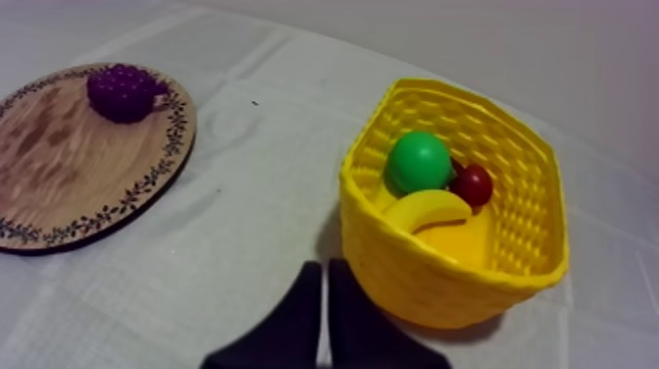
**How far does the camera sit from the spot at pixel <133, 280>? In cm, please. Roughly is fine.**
The spot at pixel <133, 280> sits about 26 cm away.

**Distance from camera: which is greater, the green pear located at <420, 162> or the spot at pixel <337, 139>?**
The spot at pixel <337, 139> is more distant.

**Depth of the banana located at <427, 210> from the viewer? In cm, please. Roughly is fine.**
That's 34 cm.

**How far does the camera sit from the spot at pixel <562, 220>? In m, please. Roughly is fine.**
0.27 m from the camera.

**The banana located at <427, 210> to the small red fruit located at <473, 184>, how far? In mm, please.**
Best guess: 66 mm.

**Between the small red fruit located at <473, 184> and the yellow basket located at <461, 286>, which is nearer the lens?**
The yellow basket is closest.

